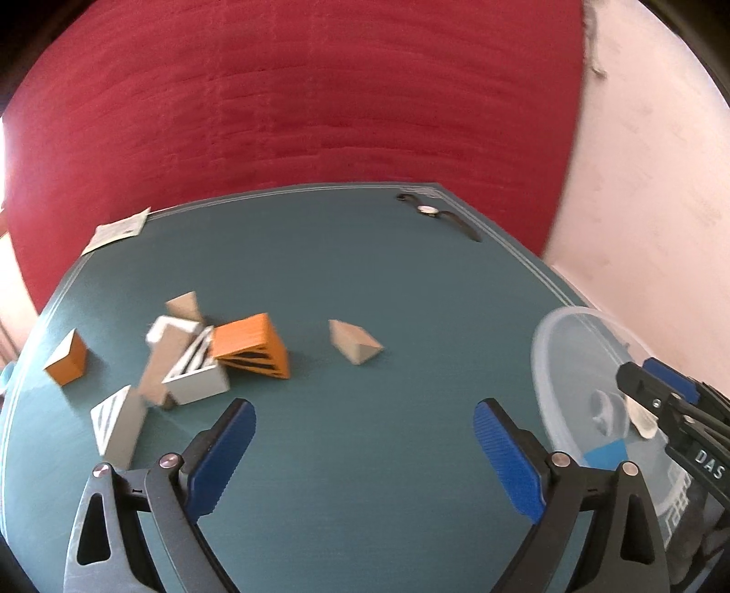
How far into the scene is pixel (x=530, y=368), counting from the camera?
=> 216 mm
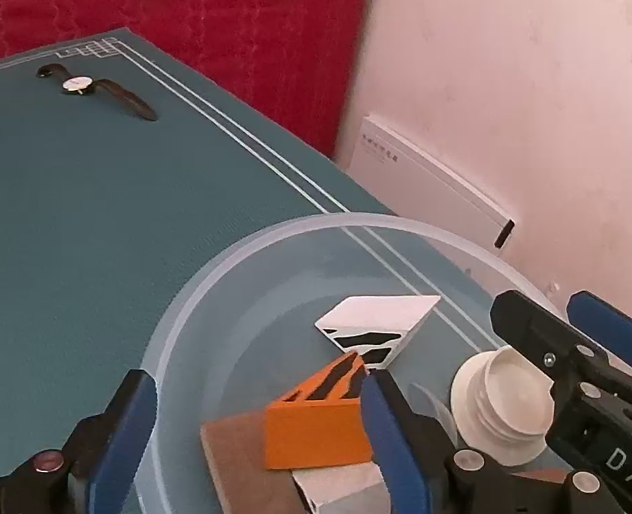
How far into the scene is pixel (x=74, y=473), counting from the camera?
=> 64 mm
